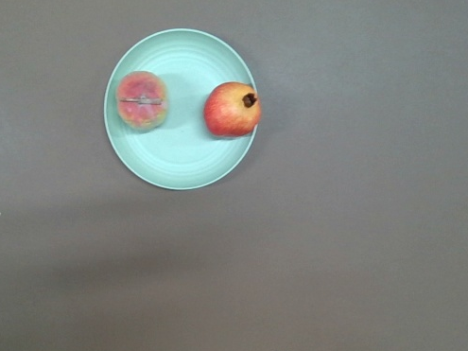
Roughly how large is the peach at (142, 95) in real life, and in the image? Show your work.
Real size ≈ 7.7 cm
Opposite edges: (142, 71), (142, 130)
Size in pixels = 130 - 71 = 59 px
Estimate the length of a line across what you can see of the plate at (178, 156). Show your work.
Real size ≈ 22.9 cm
Opposite edges: (178, 28), (181, 189)
Size in pixels = √((181 - 178)² + (189 - 28)²) = 161 px
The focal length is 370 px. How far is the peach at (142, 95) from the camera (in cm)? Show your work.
Depth = focal length × real size / size in pixels = 370 × 7.7 / 59 = 48.3 cm
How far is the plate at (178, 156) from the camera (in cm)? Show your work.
Depth = focal length × real size / size in pixels = 370 × 22.9 / 161 = 52.6 cm
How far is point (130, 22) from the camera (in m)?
0.526
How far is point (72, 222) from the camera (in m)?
0.606
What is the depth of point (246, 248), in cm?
60.1
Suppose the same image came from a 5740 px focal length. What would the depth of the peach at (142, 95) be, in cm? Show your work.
Depth = focal length × real size / size in pixels = 5740 × 7.7 / 59 = 749.1 cm
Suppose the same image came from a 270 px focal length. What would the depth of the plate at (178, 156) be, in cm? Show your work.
Depth = focal length × real size / size in pixels = 270 × 22.9 / 161 = 38.4 cm
